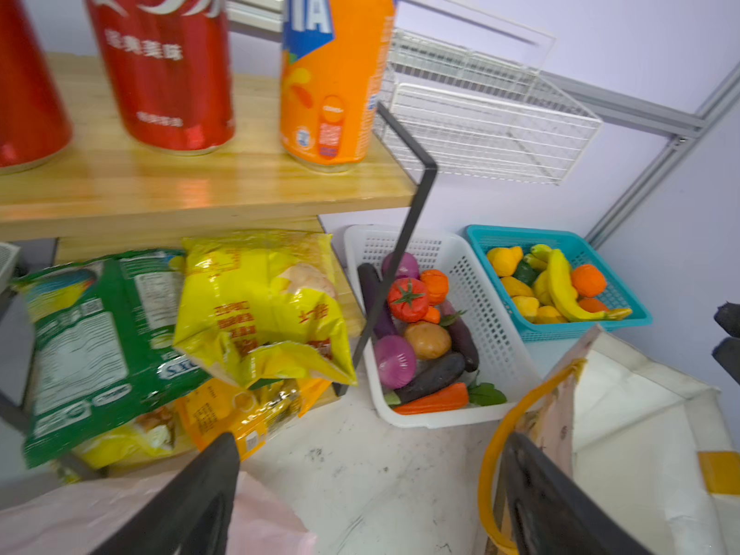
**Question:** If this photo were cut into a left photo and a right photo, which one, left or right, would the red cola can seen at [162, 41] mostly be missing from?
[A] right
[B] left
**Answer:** A

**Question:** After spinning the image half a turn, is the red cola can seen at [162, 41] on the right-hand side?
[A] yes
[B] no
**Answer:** A

